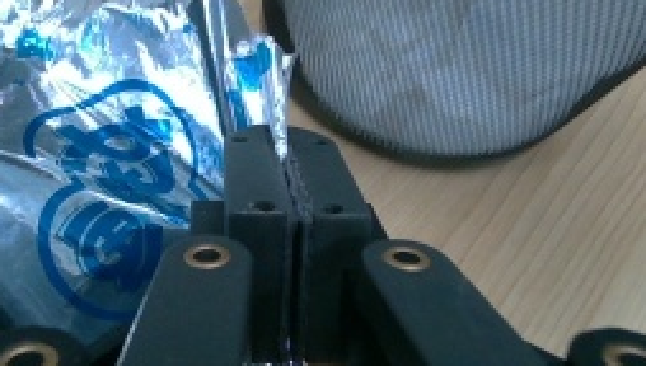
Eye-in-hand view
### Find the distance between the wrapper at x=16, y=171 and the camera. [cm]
About 10.3cm from the camera.

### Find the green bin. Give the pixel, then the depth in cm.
I can't see the green bin here.

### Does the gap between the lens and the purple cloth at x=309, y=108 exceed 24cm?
I can't find the purple cloth in this picture.

